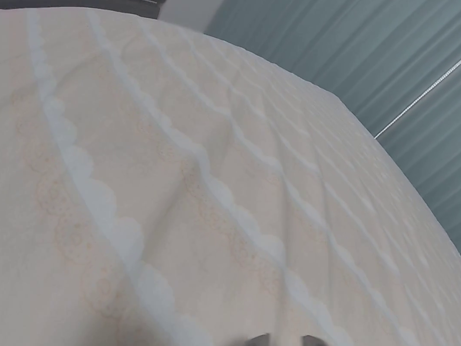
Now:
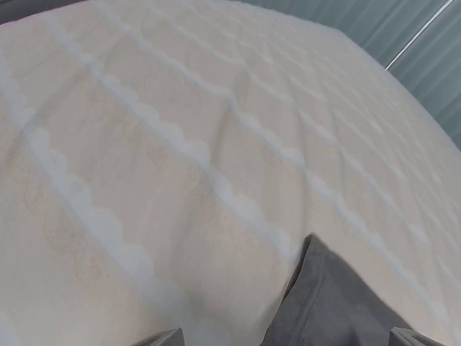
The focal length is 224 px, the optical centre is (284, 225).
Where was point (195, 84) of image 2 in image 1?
[159, 130]
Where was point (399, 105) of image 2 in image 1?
[387, 177]
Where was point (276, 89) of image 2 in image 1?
[262, 151]
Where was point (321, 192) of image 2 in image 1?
[301, 304]
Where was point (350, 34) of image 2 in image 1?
[344, 101]
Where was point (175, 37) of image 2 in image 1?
[157, 68]
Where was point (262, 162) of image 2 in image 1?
[225, 259]
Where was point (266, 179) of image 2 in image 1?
[226, 288]
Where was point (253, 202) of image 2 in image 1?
[200, 328]
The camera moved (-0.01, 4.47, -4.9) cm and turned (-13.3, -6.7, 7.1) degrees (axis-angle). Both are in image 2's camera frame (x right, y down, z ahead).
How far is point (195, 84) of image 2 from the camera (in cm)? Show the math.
In image 1: (159, 130)
Lens distortion: too large to triangulate
Estimated depth ≈ 18.6 cm
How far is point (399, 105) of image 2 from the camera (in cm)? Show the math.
In image 1: (387, 177)
Lens distortion: too large to triangulate
Estimated depth ≈ 55.9 cm
